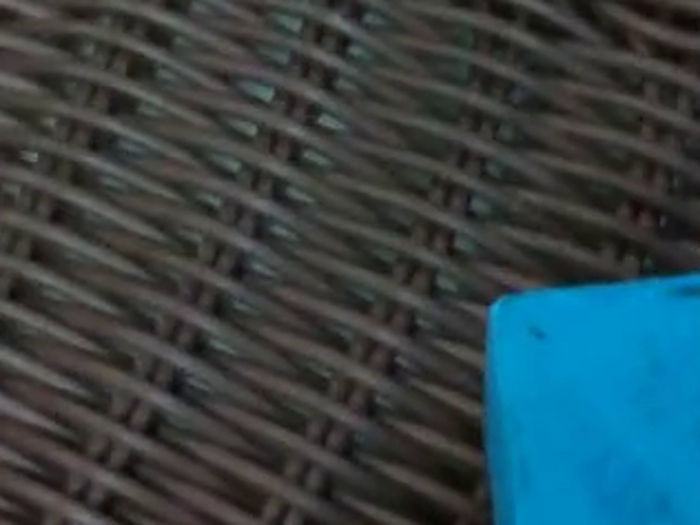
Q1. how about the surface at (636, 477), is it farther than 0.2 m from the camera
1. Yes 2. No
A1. 2. No

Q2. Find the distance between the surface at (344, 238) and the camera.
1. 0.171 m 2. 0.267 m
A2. 1. 0.171 m

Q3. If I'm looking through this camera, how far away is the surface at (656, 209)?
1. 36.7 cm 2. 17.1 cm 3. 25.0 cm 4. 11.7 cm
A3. 2. 17.1 cm

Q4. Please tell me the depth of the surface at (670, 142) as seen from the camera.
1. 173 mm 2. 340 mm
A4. 1. 173 mm

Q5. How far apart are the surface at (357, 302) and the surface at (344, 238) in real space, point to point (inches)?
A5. 0.3 in

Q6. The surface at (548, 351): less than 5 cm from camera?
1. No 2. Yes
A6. 1. No

